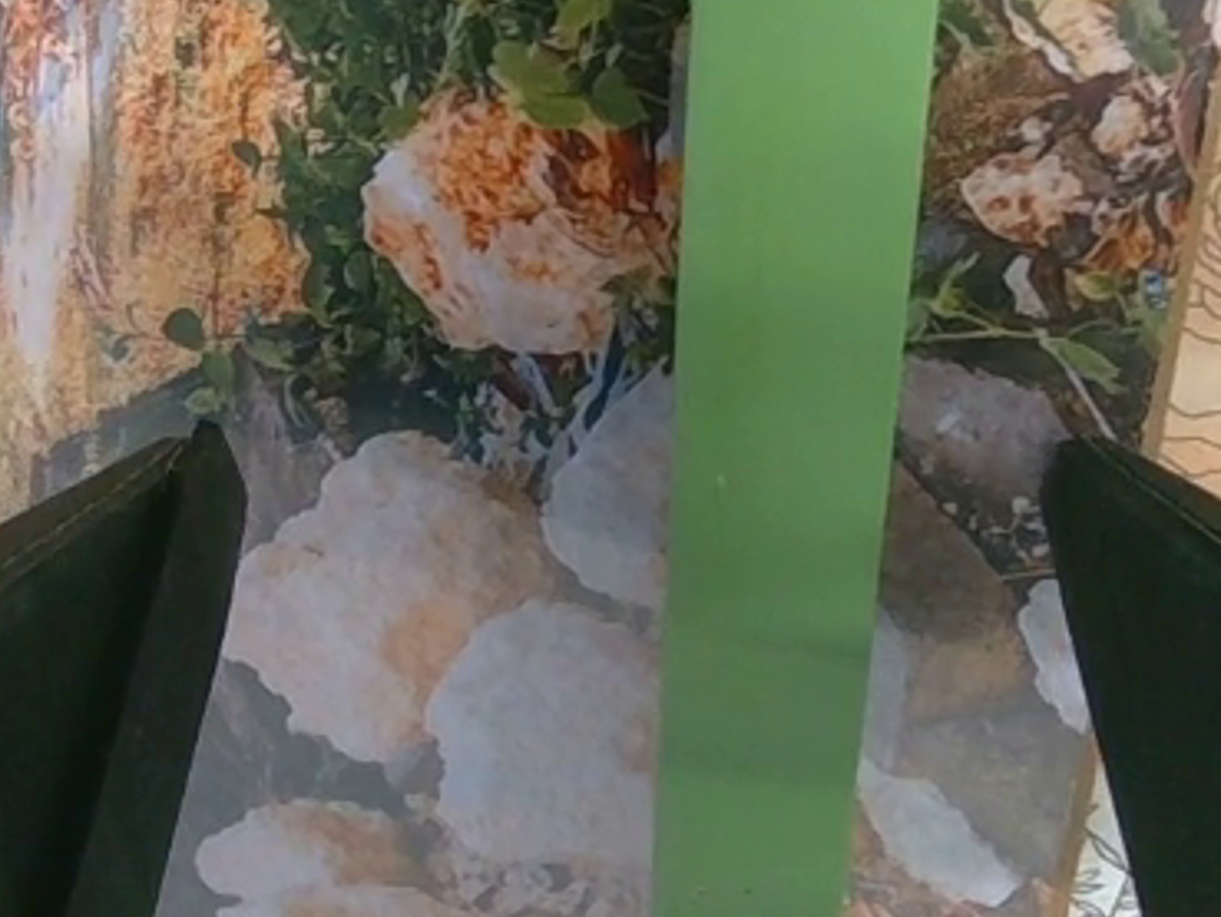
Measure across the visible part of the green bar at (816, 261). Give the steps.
Physical span ≈ 2.1 cm
Edges: (682, 254), (906, 266)
Span in the image = √((906 − 682)² + (266 − 254)²) = 224 px
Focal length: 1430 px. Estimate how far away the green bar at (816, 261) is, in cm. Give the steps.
Depth = focal length × physical span / span in the image = 1430 × 2.1 / 224 = 13.4 cm
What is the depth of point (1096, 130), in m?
0.15
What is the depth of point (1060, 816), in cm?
17.8
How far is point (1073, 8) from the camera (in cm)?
14.4
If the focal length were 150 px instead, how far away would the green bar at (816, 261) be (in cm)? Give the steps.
Depth = focal length × physical span / span in the image = 150 × 2.1 / 224 = 1.4 cm
